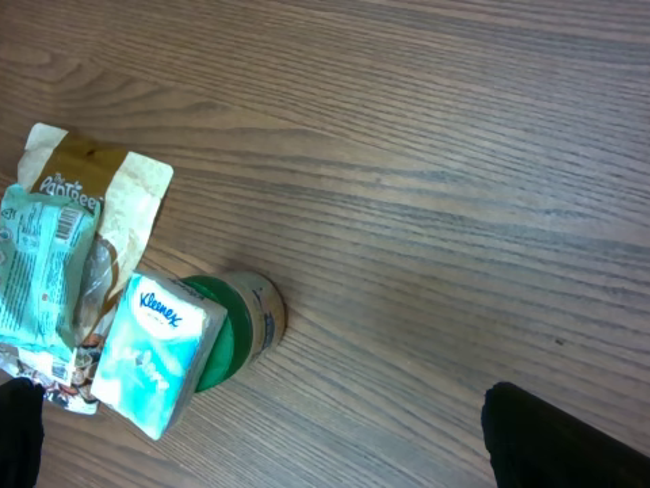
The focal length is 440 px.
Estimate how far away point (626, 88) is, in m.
0.241
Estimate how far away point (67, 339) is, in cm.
33.9
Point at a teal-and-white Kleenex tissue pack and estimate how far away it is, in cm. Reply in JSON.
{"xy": [167, 323], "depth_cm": 22.1}
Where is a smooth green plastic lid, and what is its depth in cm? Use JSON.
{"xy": [230, 351], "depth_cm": 24.1}
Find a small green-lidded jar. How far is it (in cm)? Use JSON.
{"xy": [240, 290], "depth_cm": 27.1}
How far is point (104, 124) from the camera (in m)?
0.378
